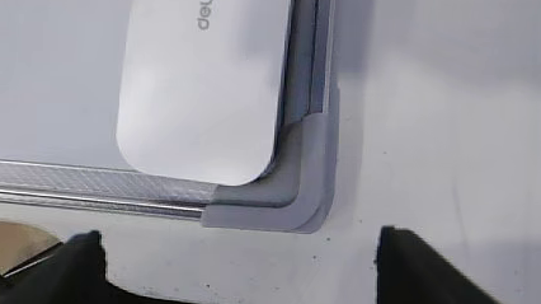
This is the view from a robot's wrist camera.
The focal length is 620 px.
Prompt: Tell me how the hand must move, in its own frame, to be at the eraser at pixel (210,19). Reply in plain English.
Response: It needs 0.007 m to the left, 0.018 m up and 0.130 m forward.

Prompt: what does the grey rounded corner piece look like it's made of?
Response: it looks like it's made of plastic.

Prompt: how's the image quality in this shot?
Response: it's a bit soft and grainy, but the main shapes are still easy to make out.

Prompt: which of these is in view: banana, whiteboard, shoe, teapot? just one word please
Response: whiteboard

